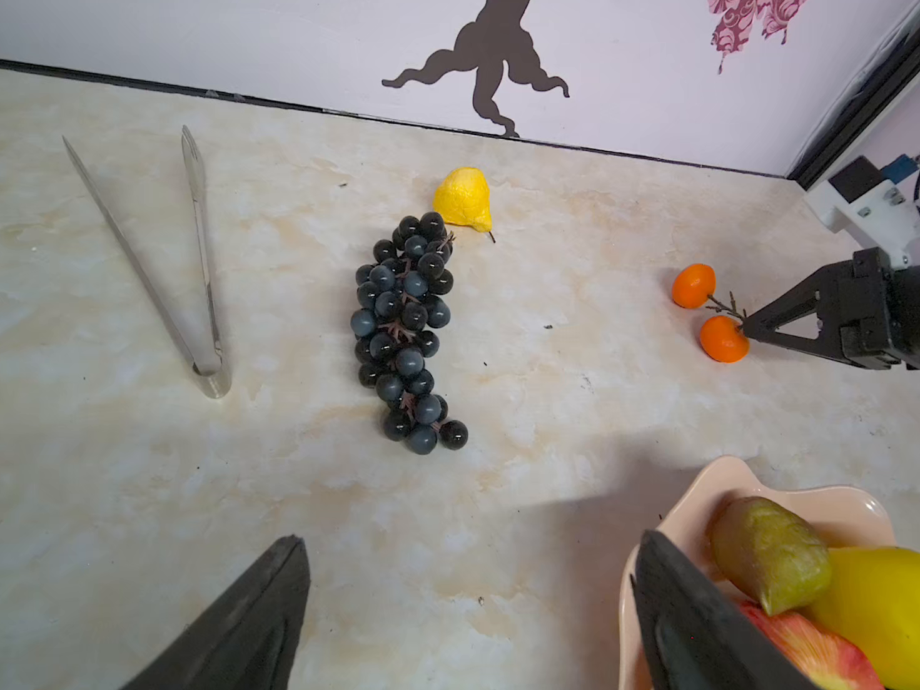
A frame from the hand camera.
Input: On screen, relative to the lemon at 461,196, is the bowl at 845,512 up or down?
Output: Down
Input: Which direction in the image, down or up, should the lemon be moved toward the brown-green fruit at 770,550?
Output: Down
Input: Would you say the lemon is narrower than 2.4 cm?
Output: No
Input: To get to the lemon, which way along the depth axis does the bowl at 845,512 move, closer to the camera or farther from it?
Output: Farther
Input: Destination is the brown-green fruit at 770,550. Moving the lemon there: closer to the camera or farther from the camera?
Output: Closer
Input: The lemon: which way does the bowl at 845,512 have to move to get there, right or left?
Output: Left
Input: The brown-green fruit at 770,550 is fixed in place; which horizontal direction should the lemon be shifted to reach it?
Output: Right
